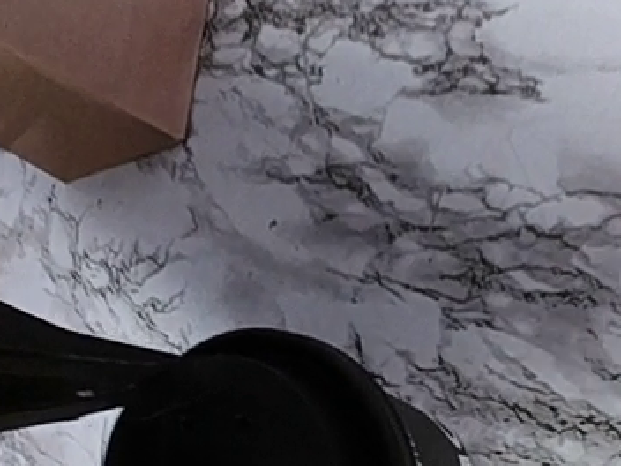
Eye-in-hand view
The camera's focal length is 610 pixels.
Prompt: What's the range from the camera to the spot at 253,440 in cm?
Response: 13.5 centimetres

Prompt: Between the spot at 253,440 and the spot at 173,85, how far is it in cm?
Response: 27.1 centimetres

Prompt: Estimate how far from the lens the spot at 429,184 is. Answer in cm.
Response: 26.9 centimetres

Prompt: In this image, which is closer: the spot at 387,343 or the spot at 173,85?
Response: the spot at 387,343

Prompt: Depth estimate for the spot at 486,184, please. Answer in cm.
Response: 25.5 centimetres

